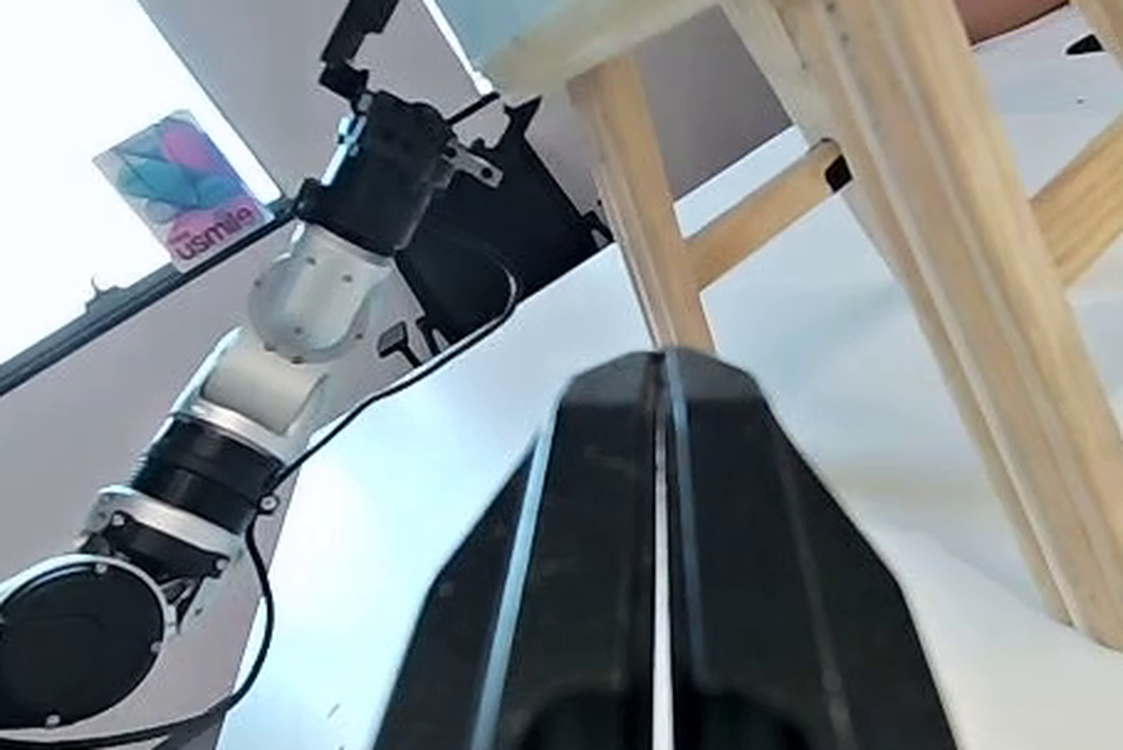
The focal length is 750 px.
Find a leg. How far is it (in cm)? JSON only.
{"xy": [609, 95], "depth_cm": 27.7}
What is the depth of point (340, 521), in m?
0.582
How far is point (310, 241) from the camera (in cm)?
38.1
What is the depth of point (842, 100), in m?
0.176
